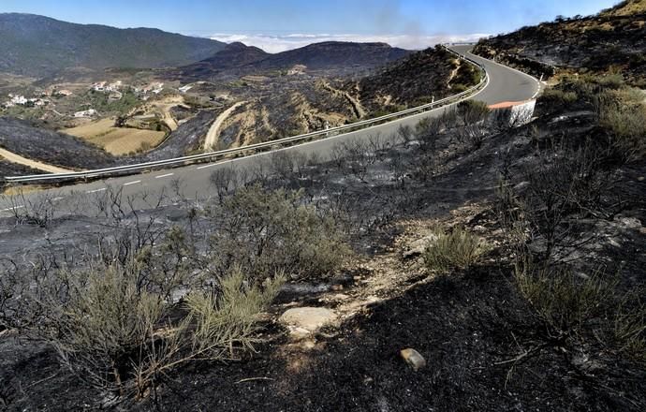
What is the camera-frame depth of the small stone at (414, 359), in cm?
290.5
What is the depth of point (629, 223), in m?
4.859
